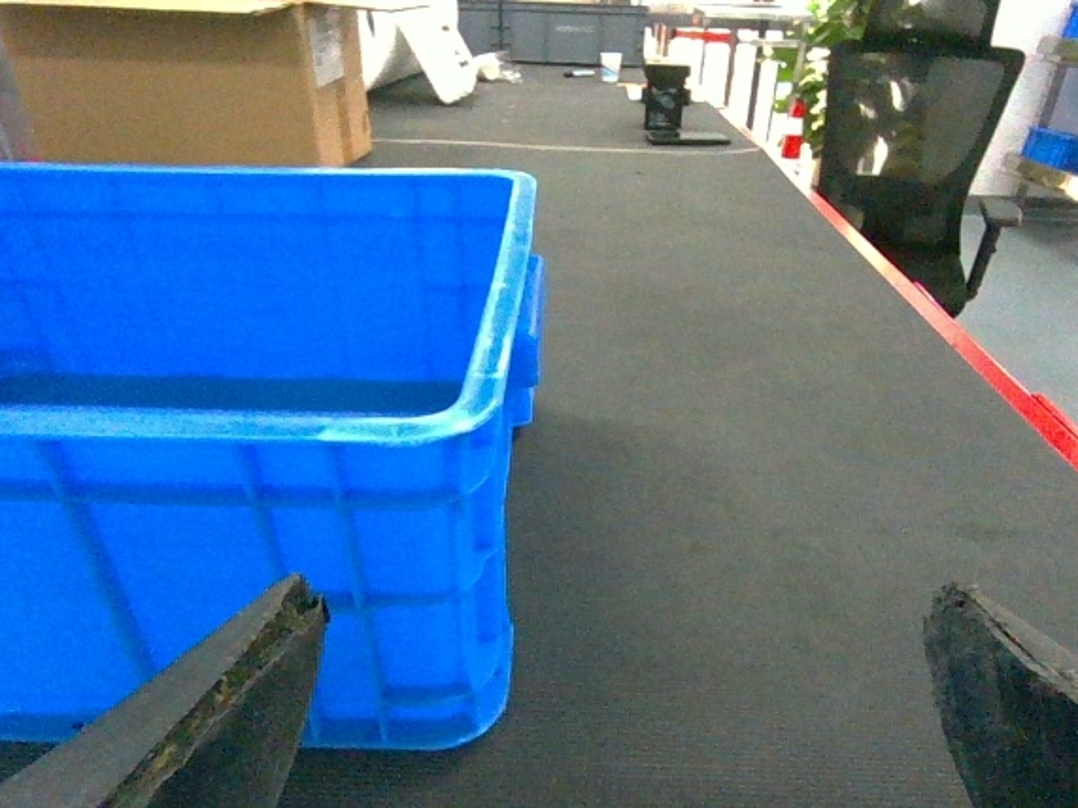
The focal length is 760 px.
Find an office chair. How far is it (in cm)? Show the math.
Location: (916, 133)
Endpoints: (826, 128), (984, 152)
Size in the image = √((984 - 826)² + (152 - 128)²) = 160 px
True size ≈ 43.1 cm
Distance from the camera = focal length × true size / size in the image = 760 × 43.1 / 160 = 204.7 cm
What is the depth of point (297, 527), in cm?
25.3
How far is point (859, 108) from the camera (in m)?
2.155
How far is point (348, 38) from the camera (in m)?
1.206
